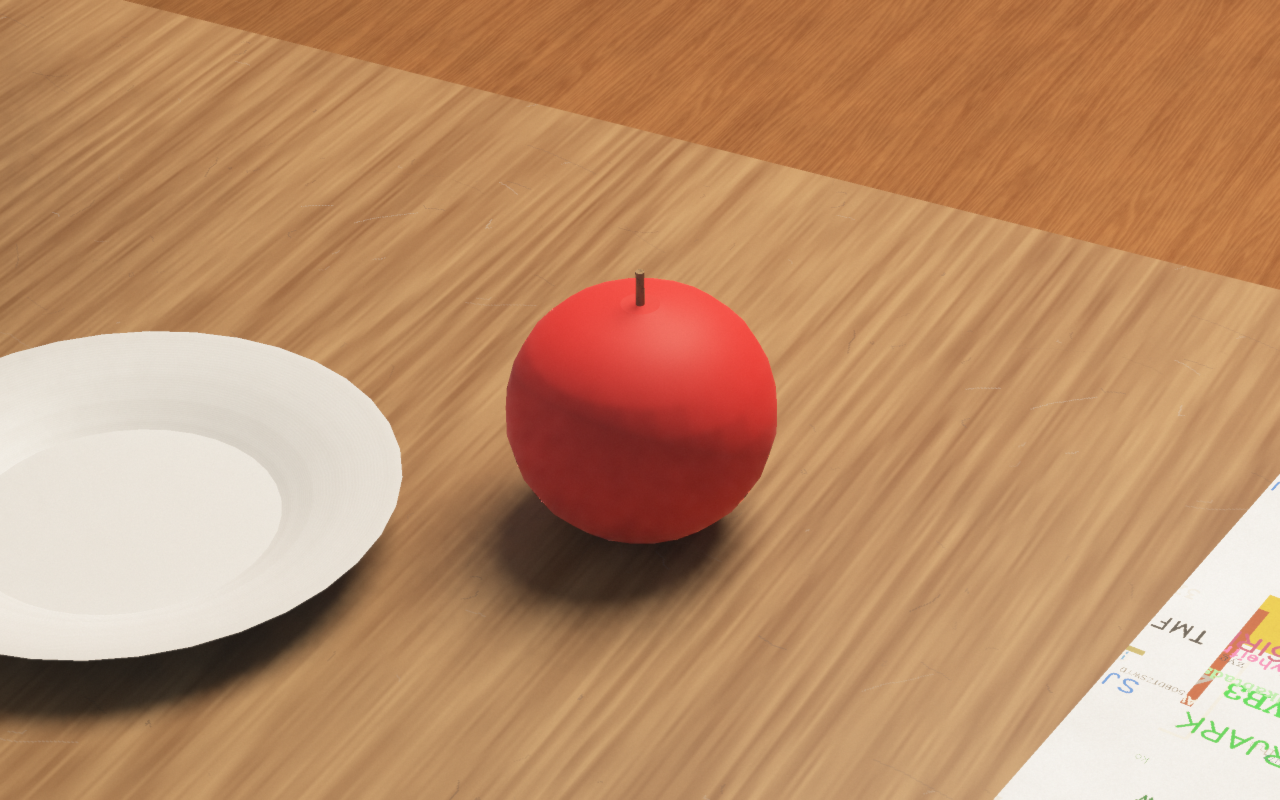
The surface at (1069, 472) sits 881 mm from the camera.
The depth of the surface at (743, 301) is 959 mm.
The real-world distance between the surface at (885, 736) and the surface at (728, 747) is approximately 40 mm.
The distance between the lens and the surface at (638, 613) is 828 mm.
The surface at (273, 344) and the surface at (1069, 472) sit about 245 mm from each other.
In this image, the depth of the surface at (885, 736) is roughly 785 mm.
